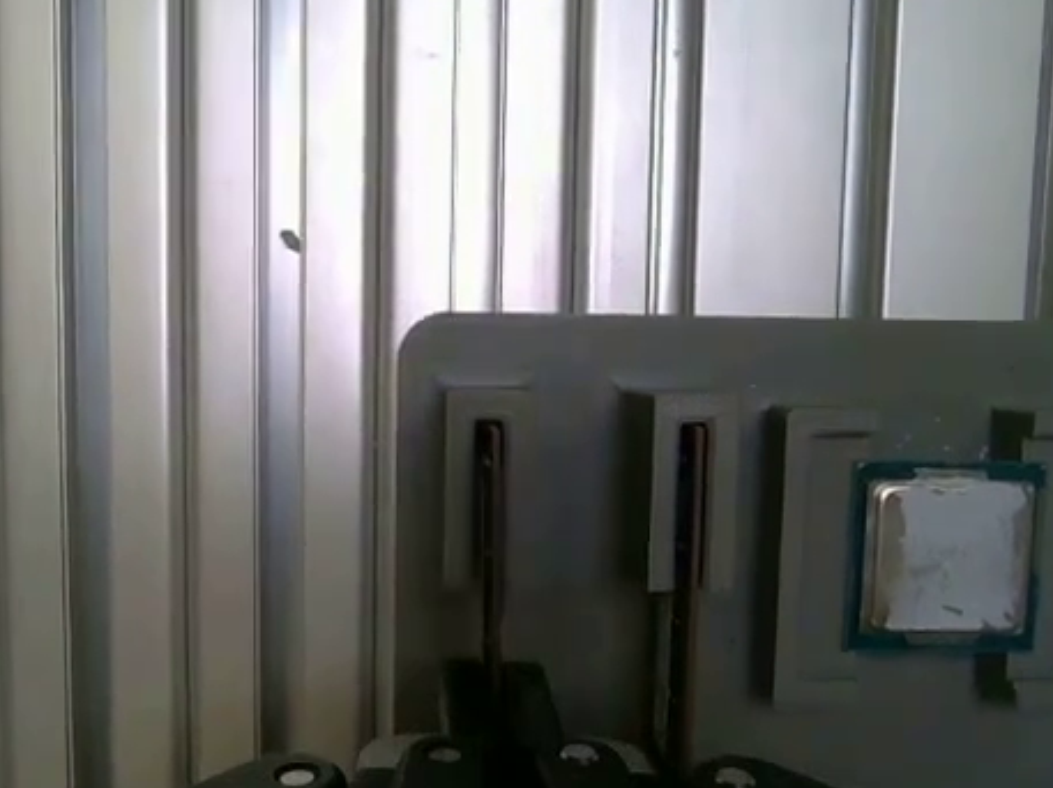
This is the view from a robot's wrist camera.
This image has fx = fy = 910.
| the square silver processor chip at 948,533 grip opening | 1.3 inches |
